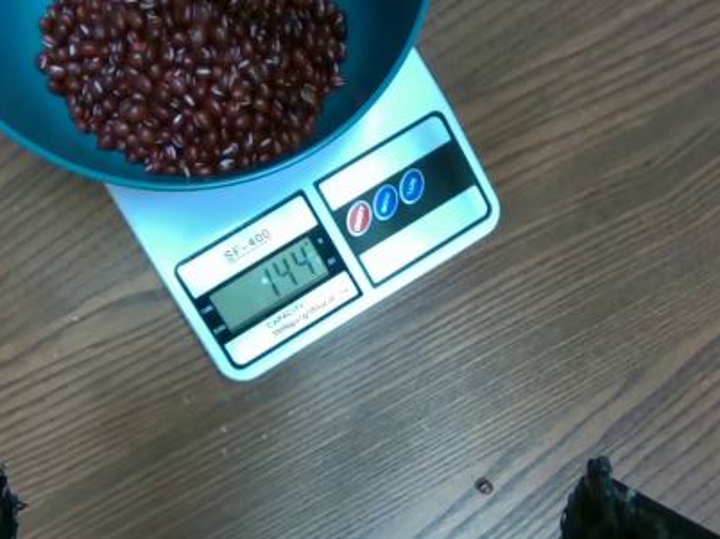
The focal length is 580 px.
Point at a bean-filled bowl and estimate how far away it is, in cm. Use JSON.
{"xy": [172, 79], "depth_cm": 21.5}
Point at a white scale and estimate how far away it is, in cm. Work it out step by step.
Pixel: (287, 249)
Edges: (169, 288), (456, 118)
Size in the image = √((456 - 169)² + (288 - 118)²) = 334 px
Real size ≈ 15.2 cm
Depth = focal length · real size / size in the image = 580 · 15.2 / 334 = 26.4 cm
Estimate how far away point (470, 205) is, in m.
0.273
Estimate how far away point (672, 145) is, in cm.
29.7
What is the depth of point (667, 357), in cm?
29.5
